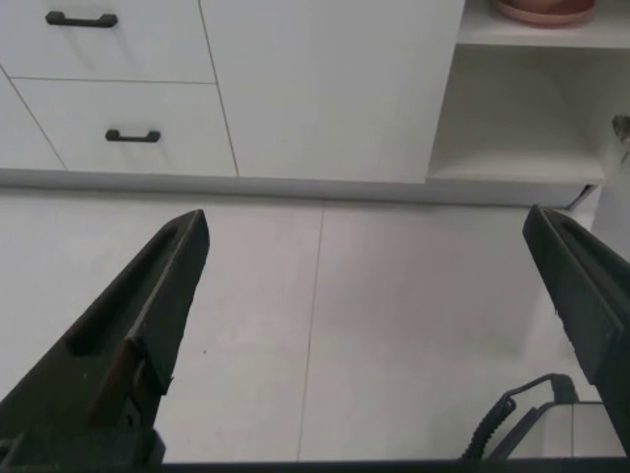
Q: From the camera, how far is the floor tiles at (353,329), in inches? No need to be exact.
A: 31in
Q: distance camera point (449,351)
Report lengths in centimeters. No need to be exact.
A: 76cm
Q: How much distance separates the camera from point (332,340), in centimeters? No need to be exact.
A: 78cm
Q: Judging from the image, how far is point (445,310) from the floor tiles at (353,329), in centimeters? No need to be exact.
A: 18cm
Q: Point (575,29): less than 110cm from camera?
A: Yes
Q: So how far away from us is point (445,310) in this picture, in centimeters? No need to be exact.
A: 81cm
